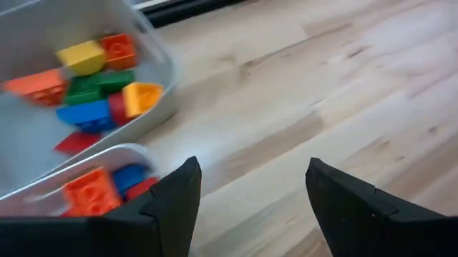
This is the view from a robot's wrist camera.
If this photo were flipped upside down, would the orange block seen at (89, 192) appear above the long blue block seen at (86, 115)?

yes

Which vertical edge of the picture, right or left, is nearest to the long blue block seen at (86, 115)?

left

